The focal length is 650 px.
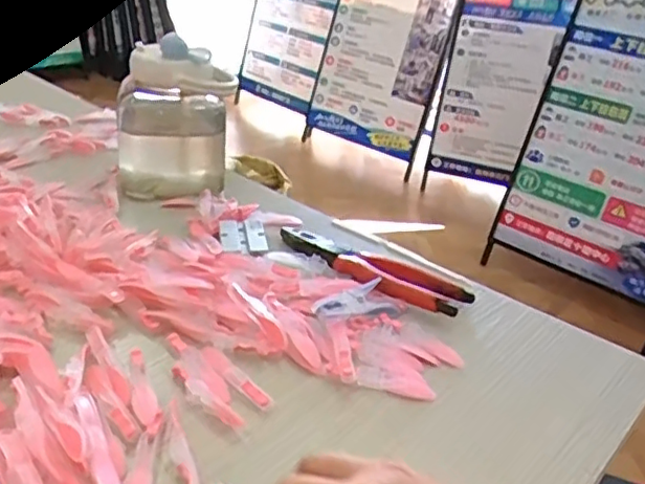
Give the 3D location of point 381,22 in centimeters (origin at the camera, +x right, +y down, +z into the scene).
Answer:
(25.0, -92.9, 275.8)

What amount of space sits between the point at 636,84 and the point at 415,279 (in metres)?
1.69

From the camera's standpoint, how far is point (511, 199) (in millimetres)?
2004

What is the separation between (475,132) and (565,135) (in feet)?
2.03

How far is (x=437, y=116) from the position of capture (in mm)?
2575

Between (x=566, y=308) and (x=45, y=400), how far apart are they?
1.81 m

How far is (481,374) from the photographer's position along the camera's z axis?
18.50 inches

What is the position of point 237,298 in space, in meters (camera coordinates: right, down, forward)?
(-0.066, 0.043, 0.504)

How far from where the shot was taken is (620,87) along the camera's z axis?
76.44 inches

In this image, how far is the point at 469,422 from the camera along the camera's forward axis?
432mm

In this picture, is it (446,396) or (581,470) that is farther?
(446,396)

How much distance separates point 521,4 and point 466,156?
1.926 feet

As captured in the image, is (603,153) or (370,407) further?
(603,153)

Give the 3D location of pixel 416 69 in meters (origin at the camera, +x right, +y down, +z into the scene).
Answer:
(0.377, -0.693, 2.621)

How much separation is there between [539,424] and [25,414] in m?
0.32

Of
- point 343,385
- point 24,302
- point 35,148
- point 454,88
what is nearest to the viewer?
point 343,385

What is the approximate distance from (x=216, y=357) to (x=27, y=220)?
9.43 inches

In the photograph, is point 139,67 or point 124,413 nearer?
point 124,413

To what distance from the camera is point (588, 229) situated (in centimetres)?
187.0

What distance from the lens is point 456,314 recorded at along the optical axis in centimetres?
51.6

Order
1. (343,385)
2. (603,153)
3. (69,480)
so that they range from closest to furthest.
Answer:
(69,480) < (343,385) < (603,153)

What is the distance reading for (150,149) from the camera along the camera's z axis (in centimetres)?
67.9

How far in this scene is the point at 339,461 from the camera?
0.32 meters
